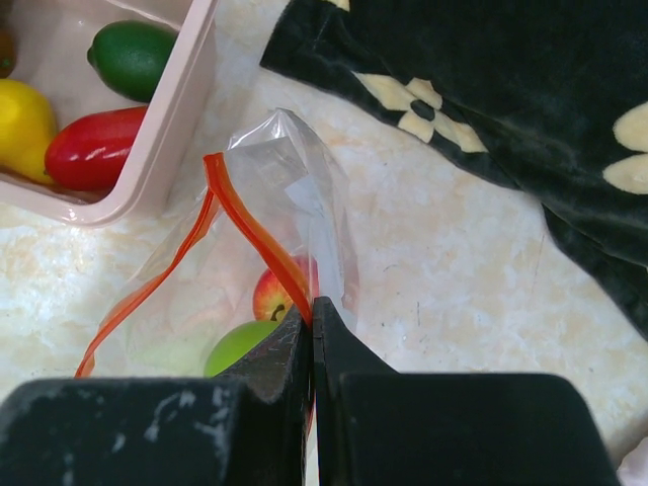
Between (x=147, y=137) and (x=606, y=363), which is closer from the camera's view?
(x=147, y=137)

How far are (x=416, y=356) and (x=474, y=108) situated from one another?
0.805ft

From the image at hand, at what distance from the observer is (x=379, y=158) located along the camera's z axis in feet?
1.369

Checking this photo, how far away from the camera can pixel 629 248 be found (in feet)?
1.178

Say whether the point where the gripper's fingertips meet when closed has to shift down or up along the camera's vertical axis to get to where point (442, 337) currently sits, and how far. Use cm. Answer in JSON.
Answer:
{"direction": "down", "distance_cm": 7.4}

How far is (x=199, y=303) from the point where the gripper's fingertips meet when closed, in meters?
0.261

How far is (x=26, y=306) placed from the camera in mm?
362

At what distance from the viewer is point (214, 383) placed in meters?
0.034

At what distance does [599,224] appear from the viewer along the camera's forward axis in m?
0.361

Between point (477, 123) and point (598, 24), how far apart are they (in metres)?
0.142

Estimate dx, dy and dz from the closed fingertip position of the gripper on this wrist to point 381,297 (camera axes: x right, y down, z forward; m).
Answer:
(0.062, 0.031, 0.254)

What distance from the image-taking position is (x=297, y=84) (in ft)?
1.358

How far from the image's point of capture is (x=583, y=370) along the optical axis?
42.3 centimetres

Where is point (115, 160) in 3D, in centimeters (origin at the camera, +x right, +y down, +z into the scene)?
(-17.2, -7.1, 32.6)

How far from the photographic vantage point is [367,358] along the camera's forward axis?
87 millimetres

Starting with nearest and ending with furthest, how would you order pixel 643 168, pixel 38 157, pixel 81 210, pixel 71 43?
pixel 81 210, pixel 643 168, pixel 38 157, pixel 71 43

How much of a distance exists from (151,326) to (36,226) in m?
0.143

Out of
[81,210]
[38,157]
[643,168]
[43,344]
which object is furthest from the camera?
[43,344]

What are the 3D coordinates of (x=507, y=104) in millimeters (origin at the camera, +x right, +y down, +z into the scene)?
(154, -119, 329)

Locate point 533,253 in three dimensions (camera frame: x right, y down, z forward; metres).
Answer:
(0.227, 0.008, 0.428)

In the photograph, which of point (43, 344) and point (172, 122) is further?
point (43, 344)

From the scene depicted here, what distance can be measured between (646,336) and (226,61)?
53.7 centimetres

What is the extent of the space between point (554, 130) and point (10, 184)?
39.0 cm

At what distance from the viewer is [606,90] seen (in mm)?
277

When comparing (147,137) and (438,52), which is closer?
(147,137)

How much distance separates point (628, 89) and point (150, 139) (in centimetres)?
32.1

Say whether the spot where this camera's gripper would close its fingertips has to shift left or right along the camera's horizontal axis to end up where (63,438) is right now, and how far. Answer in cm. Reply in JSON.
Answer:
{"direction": "left", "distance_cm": 1.7}
